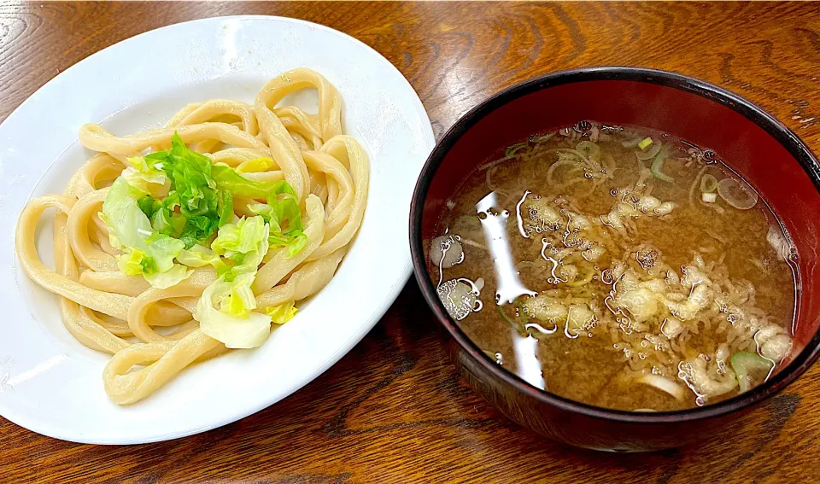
### camera to the shredded lettuce seen at (199, 222) distance pls
[cm]
35.7

### camera to pixel (187, 62) distance pls
[cm]
41.3

### camera to pixel (187, 57) distance pls
[cm]
41.4

### camera to pixel (601, 154) distance pls
[cm]
32.9

### camera to pixel (629, 130) distance pls
[cm]
33.0

### Estimate how far pixel (187, 62) lies from the shredded lettuce seen at (199, 222) in the physical scene. [cm]
9.9

